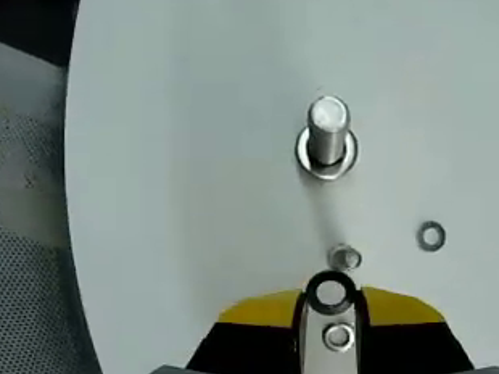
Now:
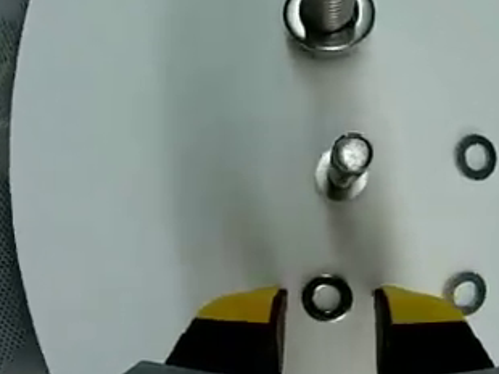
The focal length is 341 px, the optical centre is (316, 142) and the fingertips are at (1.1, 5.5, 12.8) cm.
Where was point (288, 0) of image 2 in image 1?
[296, 139]
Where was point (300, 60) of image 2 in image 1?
[304, 180]
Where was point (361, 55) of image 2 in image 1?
[349, 181]
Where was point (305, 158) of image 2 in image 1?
[312, 253]
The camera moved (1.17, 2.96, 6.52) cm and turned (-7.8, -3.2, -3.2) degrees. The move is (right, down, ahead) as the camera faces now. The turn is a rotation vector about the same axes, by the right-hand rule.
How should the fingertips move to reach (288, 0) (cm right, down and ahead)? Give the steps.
Match in image 1: (296, 139)
Lens distortion: too large to triangulate
Estimated depth ~ 13.4 cm
Right of the camera ~ -1.2 cm
Down from the camera ~ -5.9 cm
From the fingertips = (right, down, depth) - fingertips = (-1.2, -5.9, 13.4) - (1.1, 5.5, 12.8) = (-2.3, -11.4, 0.6) cm
Between the fingers? no
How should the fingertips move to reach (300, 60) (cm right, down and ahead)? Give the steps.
Match in image 1: (304, 180)
Lens distortion: small
With the camera's turn undone = (304, 180) rotated by (7.8, 3.2, 3.2) degrees = (322, 133)
Shift in y = 133 - 60 = 73 px
Pixels from centre = 133 - 142 = -9 px
Depth = (focal length * move down - pixels from centre * move ahead) / shift = (341 * 2.96 - (-9) * 6.52) / 73 = (1009.36 - (-58.68)) / 73 = 1068.04 / 73 = 14.6 cm
Right of the camera = (x - centre x) * depth / focal length = (300 - 316) * 14.6 / 341 = -0.7 cm
Down from the camera = (y - centre y) * depth / focal length = (60 - 142) * 14.6 / 341 = -3.5 cm
From the fingertips = (right, down, depth) - fingertips = (-0.7, -3.5, 14.6) - (1.1, 5.5, 12.8) = (-1.8, -9.0, 1.8) cm
Between the fingers? no
